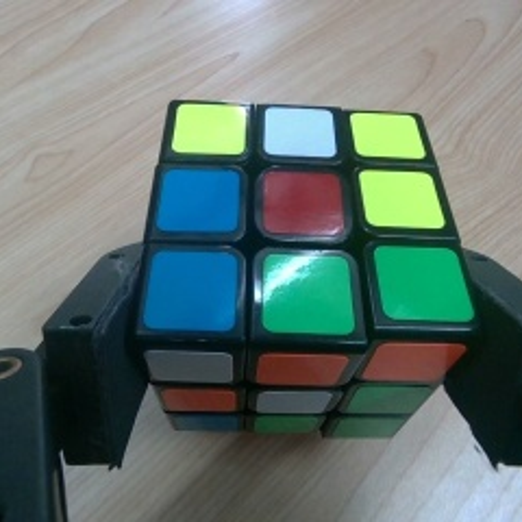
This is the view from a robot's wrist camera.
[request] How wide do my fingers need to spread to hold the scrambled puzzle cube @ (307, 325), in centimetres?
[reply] Approximately 5.6 cm.
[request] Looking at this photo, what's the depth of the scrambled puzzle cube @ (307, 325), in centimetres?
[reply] 7.6 cm.
